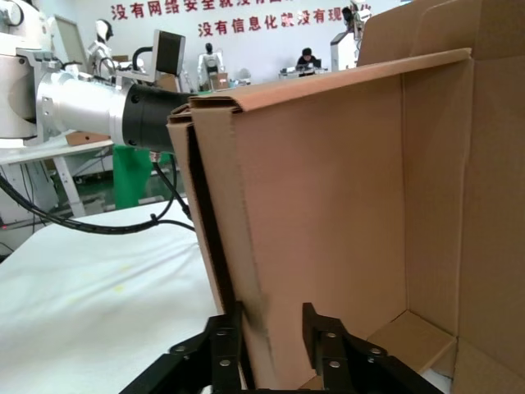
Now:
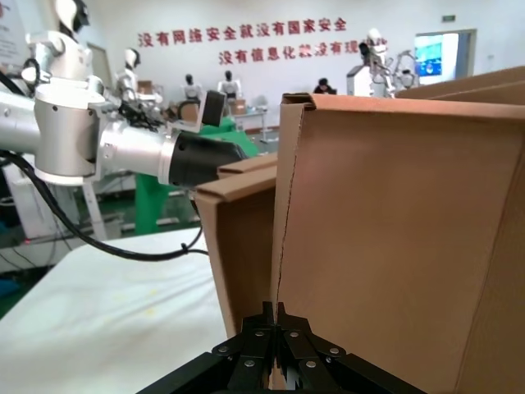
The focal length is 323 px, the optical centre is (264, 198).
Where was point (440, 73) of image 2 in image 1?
hidden
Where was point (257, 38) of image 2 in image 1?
[237, 7]
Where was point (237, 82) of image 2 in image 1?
[218, 55]
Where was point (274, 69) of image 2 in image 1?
[256, 40]
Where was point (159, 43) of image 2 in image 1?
[134, 15]
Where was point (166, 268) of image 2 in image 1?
[137, 243]
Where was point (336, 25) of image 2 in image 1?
out of view
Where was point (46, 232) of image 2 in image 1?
[24, 217]
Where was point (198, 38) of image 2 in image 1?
[175, 9]
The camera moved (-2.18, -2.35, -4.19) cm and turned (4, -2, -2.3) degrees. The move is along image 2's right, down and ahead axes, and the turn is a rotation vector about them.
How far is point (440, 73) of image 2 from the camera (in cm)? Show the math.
Match in image 1: hidden, so can't triangulate
Estimated depth ≈ 528.2 cm
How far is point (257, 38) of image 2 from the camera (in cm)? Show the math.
Match in image 1: (237, 7)
Lens distortion: small
Corrected for the turn = (237, 7) rotated by (-4, 2, 2.3) degrees = (256, 36)
Disparity in y = 36 − 38 = -2 px, too small to triangulate
Estimated depth ≈ 535.1 cm
